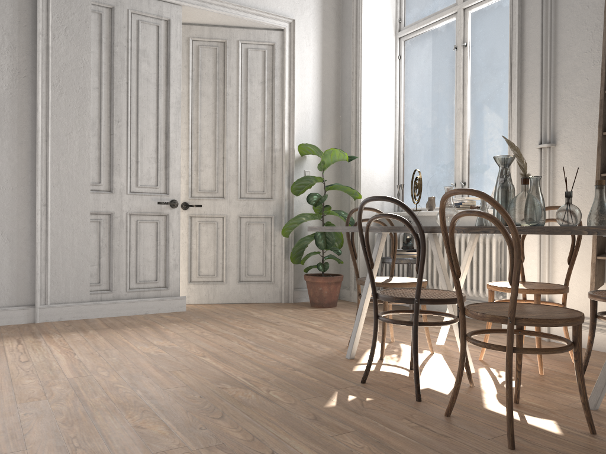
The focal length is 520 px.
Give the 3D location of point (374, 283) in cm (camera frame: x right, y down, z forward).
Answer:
(35, 26, 259)

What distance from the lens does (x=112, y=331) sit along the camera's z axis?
12.7ft

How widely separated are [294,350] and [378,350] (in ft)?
1.74

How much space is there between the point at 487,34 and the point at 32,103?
393cm

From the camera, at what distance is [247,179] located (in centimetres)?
535

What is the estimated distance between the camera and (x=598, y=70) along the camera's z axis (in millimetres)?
3372

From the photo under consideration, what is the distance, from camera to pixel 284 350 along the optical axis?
3.28 metres

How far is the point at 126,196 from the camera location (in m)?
4.59

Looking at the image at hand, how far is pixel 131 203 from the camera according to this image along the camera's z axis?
4.61 meters

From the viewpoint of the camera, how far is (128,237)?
4.59m

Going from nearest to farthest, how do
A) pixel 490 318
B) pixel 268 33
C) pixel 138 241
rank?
1. pixel 490 318
2. pixel 138 241
3. pixel 268 33

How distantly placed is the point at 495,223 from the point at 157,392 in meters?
1.66

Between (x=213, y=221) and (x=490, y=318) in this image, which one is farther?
(x=213, y=221)

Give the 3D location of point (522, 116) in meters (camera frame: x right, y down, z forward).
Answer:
(1.61, -0.84, 3.84)

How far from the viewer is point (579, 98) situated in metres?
3.48

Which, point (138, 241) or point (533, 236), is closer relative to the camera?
point (533, 236)

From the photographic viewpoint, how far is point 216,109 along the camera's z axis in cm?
531

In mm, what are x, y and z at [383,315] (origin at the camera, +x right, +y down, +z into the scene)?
(409, 428, 2677)

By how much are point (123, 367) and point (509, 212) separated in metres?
2.15

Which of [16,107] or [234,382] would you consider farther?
[16,107]

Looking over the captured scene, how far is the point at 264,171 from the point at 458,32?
90.3 inches

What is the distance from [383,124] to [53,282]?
354cm

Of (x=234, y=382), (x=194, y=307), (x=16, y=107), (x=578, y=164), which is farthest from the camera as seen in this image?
(x=194, y=307)
